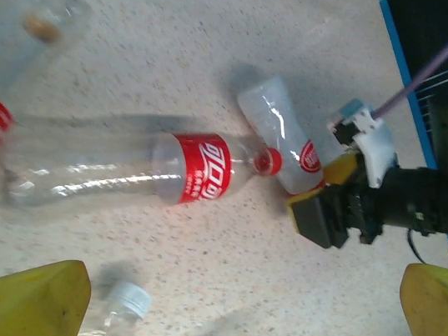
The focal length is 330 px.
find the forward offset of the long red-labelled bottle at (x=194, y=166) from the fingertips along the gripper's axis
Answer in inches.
6.2 inches.
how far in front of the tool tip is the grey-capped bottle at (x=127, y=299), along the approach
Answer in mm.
Around 90 millimetres forward.
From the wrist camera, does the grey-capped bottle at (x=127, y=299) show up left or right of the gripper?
That's left.
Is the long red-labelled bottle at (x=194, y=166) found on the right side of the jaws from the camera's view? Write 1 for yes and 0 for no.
0
